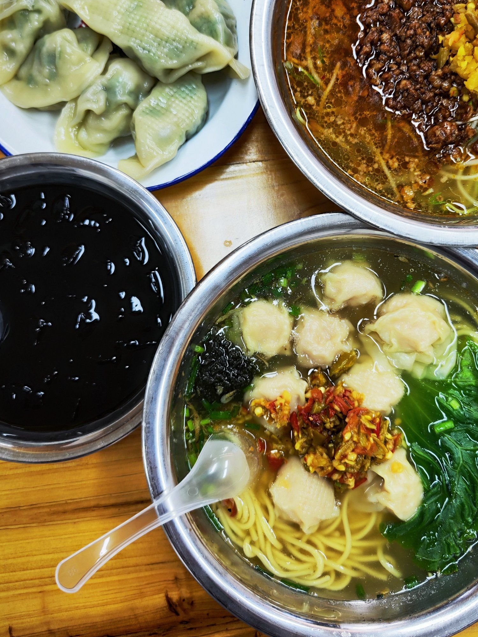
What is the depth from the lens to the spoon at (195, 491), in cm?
32.4
